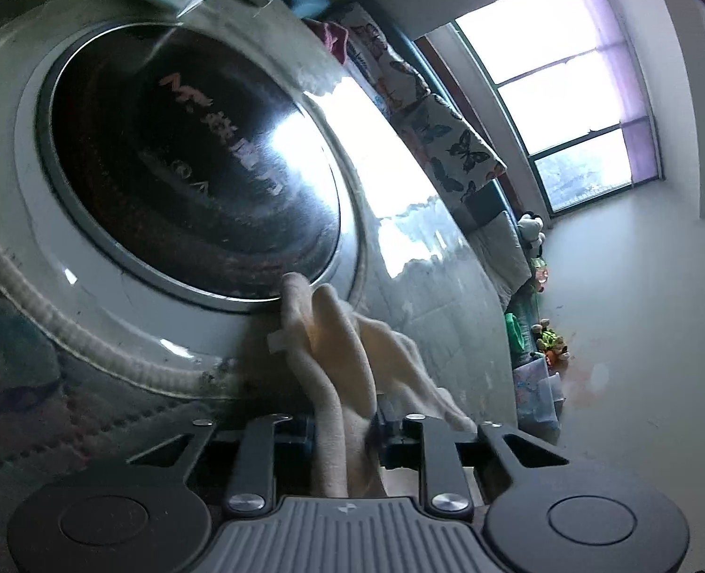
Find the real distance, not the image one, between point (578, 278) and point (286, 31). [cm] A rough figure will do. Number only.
274
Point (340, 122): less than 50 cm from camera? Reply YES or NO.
YES.
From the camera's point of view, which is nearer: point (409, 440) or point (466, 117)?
point (409, 440)
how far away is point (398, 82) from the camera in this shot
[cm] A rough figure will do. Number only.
147
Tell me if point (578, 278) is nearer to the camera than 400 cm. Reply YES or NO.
YES.
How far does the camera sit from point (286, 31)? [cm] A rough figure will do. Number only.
32
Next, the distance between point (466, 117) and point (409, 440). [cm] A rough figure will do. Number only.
229
